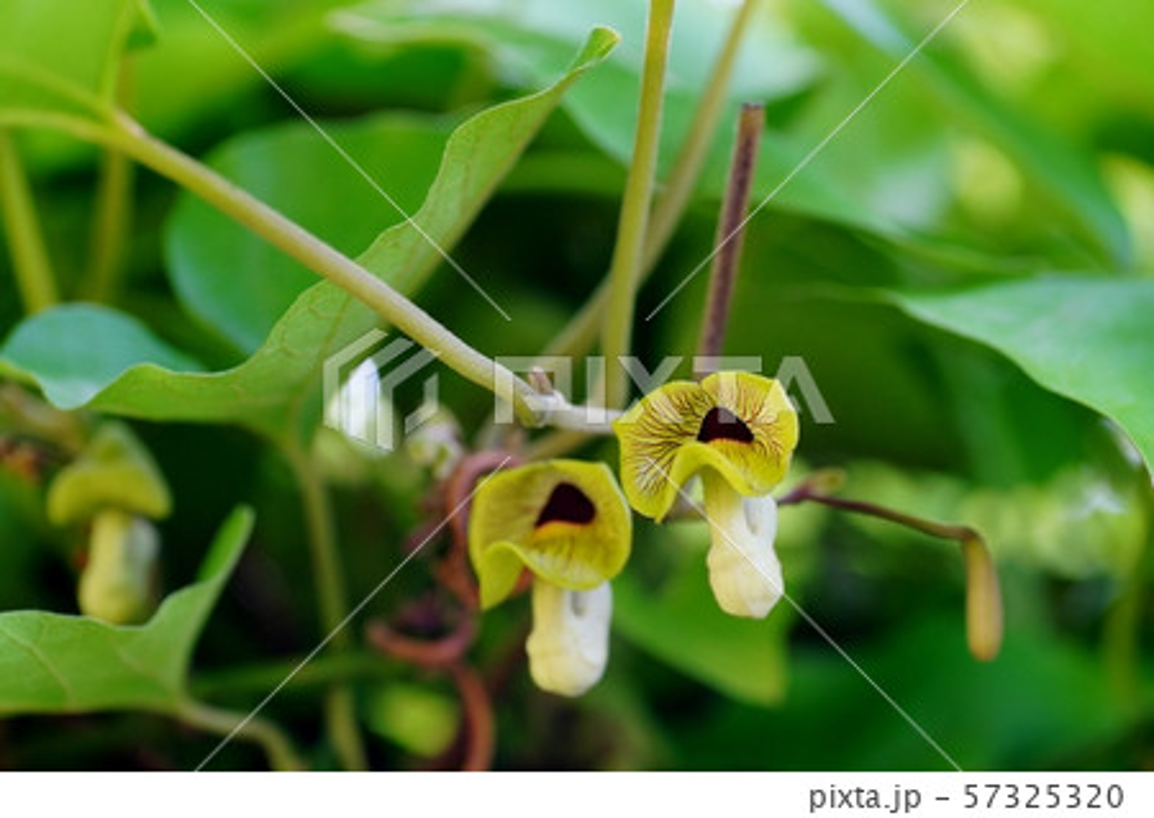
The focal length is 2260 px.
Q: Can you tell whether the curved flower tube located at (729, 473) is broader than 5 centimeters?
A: no
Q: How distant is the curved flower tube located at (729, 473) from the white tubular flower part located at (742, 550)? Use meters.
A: ~0.010 meters
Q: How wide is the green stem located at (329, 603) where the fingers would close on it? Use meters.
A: ~0.005 meters
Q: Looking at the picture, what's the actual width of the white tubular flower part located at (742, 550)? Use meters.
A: ~0.008 meters
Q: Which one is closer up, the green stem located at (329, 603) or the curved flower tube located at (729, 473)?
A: the curved flower tube
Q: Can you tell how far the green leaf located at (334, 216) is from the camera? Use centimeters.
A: ~36.2 centimeters
